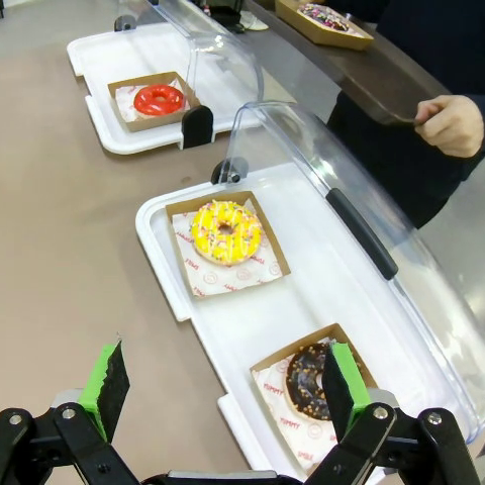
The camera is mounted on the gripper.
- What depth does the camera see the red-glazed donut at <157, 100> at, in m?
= 0.609
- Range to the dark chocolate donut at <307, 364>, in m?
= 0.385
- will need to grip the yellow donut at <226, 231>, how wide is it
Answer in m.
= 0.092
